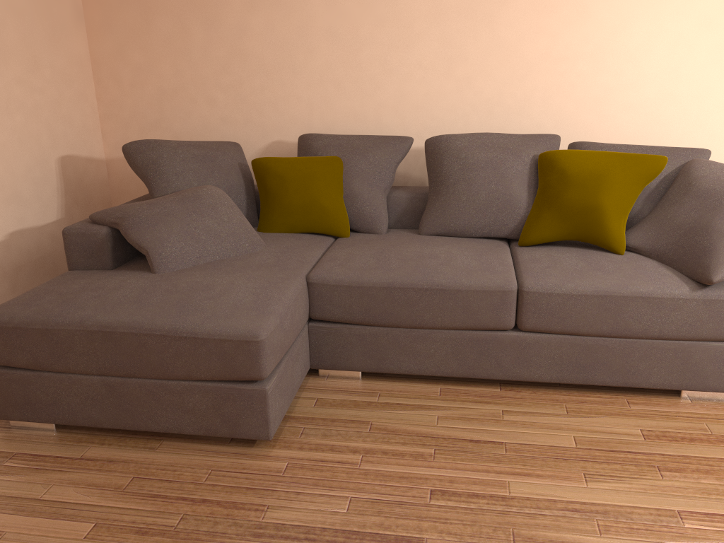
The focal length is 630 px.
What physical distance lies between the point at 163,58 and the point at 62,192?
112cm

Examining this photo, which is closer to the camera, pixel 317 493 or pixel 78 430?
pixel 317 493

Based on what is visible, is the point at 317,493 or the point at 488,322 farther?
the point at 488,322

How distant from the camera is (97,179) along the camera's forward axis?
4458mm

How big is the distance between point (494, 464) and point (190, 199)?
1.98 m

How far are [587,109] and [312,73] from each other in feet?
5.80

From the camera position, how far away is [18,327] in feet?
8.46

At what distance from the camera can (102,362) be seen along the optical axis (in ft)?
8.41

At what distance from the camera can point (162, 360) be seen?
251 cm

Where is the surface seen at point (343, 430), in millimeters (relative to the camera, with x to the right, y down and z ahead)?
(-78, 690, 2714)

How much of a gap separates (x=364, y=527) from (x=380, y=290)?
1131 mm

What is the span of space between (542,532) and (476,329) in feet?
3.42

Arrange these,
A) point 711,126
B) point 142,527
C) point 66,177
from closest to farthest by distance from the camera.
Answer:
point 142,527 < point 711,126 < point 66,177

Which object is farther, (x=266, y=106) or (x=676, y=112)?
(x=266, y=106)

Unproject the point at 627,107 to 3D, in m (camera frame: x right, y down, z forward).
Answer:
(1.64, -1.01, 3.87)

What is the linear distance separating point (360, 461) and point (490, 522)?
576 mm

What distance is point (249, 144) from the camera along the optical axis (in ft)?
14.2

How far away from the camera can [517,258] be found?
3.19 metres

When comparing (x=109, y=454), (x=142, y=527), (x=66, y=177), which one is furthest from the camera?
(x=66, y=177)

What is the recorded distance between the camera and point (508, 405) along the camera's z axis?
9.46ft

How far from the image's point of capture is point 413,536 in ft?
6.88

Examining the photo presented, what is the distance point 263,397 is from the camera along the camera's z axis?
249 cm

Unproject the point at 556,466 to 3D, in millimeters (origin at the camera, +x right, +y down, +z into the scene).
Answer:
(759, 759, 2444)
